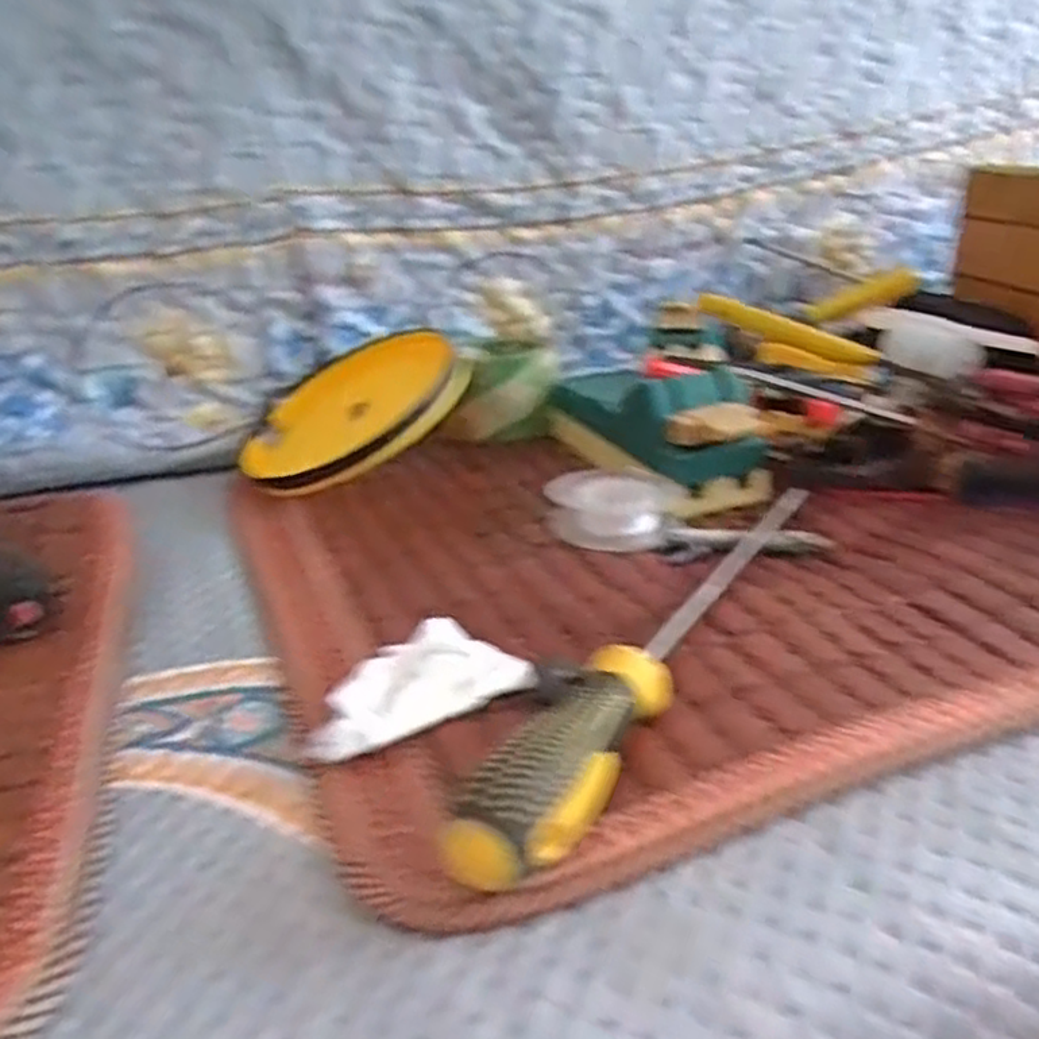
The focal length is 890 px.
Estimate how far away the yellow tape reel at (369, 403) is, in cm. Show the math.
Opposite edges: (247, 477), (459, 351)
Actual size parallel to the image plane ~ 16.5 cm
Size in pixels = sqrt((459 - 247)**2 + (477 - 351)**2) = 247 px
Depth = focal length * actual size / size in pixels = 890 * 16.5 / 247 = 59.5 cm
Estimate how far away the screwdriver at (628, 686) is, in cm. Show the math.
Opposite edges: (806, 490), (455, 882)
Actual size parallel to the image plane ~ 19.6 cm
Size in pixels = sqrt((806 - 455)**2 + (882 - 490)**2) = 526 px
Depth = focal length * actual size / size in pixels = 890 * 19.6 / 526 = 33.2 cm
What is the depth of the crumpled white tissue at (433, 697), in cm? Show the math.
Opposite edges: (304, 756), (533, 664)
Actual size parallel to the image plane ~ 9.1 cm
Size in pixels = sqrt((533 - 304)**2 + (756 - 664)**2) = 247 px
Depth = focal length * actual size / size in pixels = 890 * 9.1 / 247 = 32.8 cm
